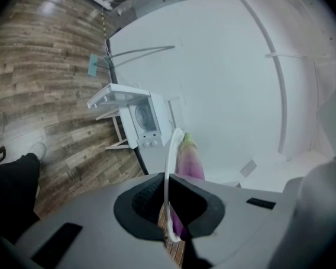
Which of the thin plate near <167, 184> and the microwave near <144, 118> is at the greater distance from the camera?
the microwave
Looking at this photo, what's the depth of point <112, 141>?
approx. 38.3 in
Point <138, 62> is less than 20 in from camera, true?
no
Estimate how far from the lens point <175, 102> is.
approx. 35.3 in
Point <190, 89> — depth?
approx. 33.0 in
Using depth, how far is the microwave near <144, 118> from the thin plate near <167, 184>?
approx. 32.4 in
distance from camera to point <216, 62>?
approx. 26.6 in
